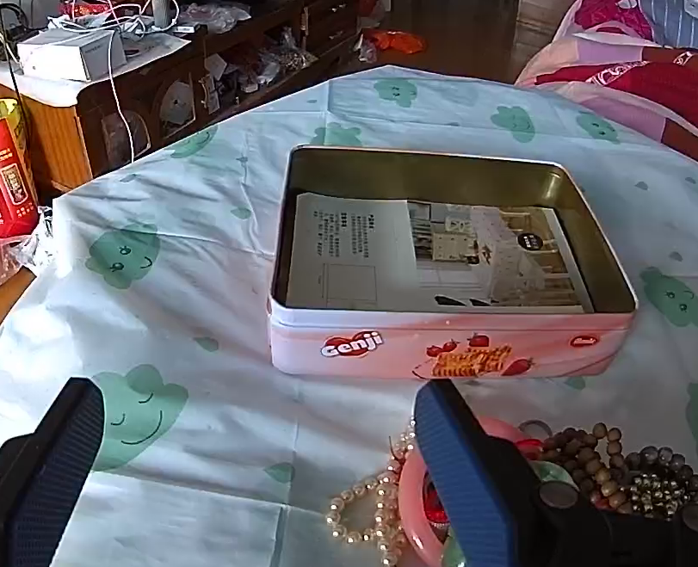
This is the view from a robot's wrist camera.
Along the camera's viewing axis, point (161,300) is 28.0 cm out.
Between point (282,43) and point (643,46), the more distant from the lens is point (282,43).
The 3D distance between point (160,144) and point (559,367) comes to 122.9 cm.
Between point (541,526) and point (559,367), the lens is nearest to point (541,526).
The range from the camera to point (160,144) is 126.7 cm.
Point (451,159) appears at a camera distance of 35.1 cm.
The estimated distance from point (541,526) to point (643,46) is 106.1 cm.
